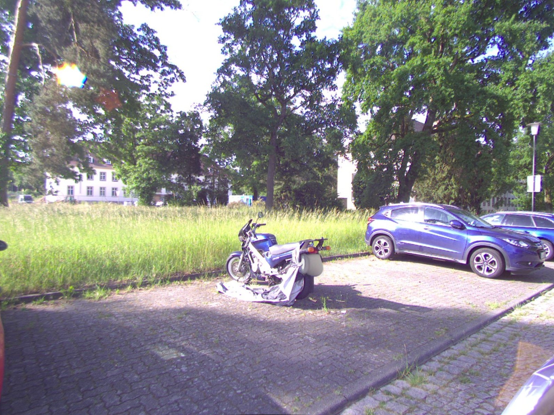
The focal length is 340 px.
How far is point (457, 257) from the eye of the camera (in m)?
8.33

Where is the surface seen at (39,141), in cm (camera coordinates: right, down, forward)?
(-1205, -325, 1714)

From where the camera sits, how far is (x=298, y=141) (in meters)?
21.8

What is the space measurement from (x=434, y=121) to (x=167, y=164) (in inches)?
1409

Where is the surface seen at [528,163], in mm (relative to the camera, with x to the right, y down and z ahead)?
(37316, -6339, 51980)

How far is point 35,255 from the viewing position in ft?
18.5

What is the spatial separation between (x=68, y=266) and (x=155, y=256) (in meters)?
1.55

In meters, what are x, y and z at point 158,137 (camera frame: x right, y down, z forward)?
(-16.36, -9.31, 46.90)

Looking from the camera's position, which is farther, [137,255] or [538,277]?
[538,277]

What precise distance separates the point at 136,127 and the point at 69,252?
50261mm

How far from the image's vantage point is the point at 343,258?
9.41 m

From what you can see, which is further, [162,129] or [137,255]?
[162,129]

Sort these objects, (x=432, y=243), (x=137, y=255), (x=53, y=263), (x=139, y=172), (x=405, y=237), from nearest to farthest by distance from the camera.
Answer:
1. (x=53, y=263)
2. (x=137, y=255)
3. (x=432, y=243)
4. (x=405, y=237)
5. (x=139, y=172)

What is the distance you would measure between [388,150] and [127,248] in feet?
87.7

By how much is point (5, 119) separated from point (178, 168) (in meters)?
30.0

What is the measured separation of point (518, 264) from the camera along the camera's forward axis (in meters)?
7.46

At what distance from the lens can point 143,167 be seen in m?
46.9

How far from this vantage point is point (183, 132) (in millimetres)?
49272

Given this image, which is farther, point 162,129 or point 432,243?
point 162,129

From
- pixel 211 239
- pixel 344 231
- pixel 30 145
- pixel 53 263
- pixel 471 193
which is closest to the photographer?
pixel 53 263

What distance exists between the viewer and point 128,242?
7446mm

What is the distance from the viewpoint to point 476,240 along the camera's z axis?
7.99 metres

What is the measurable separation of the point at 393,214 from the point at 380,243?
0.88 metres
